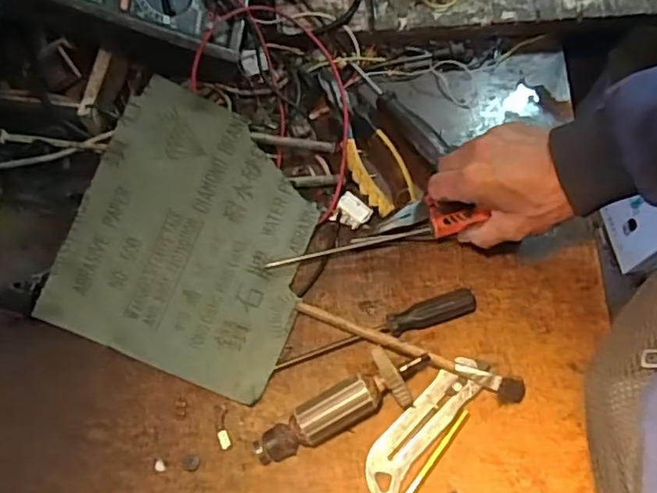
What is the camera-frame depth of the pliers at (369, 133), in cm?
55.7
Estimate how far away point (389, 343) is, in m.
0.491
